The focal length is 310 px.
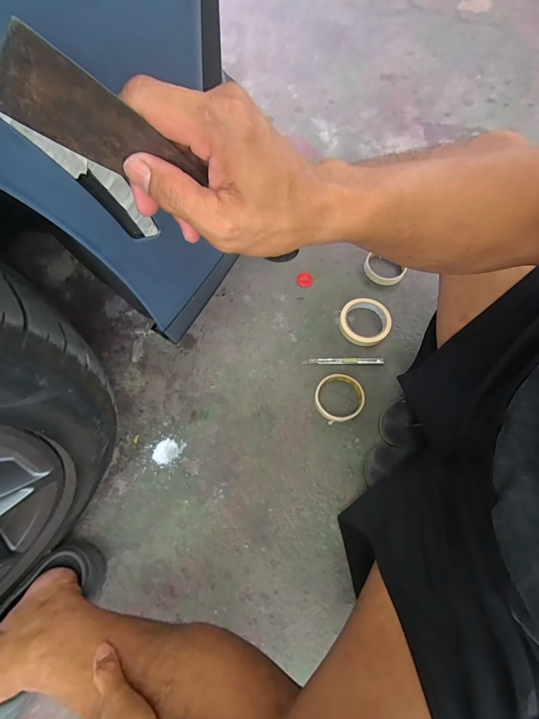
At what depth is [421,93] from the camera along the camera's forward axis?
0.93m

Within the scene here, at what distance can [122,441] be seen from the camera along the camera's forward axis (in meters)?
0.55

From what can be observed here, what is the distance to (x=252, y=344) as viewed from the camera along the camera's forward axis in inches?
24.32

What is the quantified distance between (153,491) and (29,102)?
50.7 centimetres

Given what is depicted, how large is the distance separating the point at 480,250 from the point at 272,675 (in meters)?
0.45

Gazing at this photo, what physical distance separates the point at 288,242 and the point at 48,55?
135 mm

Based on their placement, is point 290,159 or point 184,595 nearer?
point 290,159

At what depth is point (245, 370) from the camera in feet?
1.97

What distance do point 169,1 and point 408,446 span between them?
65.6 centimetres

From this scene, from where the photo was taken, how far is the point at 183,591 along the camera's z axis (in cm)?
46.4

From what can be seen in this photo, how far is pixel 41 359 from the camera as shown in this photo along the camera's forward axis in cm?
23.8

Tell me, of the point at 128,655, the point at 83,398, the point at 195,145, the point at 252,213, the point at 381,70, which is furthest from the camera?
the point at 381,70

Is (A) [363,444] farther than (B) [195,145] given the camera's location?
Yes

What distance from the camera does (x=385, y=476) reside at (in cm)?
51.1

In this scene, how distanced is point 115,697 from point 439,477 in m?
0.41

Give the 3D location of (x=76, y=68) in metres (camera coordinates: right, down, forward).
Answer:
(-0.080, -0.121, 0.130)

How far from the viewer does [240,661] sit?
0.33m

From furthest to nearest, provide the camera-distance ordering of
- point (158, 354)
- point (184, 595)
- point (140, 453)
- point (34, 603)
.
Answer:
point (158, 354), point (140, 453), point (184, 595), point (34, 603)

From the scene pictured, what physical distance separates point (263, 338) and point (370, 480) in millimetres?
317

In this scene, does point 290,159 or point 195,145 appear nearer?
point 195,145

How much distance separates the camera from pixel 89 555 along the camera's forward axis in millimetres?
467

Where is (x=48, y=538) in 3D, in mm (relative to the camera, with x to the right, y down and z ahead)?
(-303, 246, 430)

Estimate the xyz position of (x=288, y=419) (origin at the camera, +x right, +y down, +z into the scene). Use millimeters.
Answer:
(35, 107, 561)
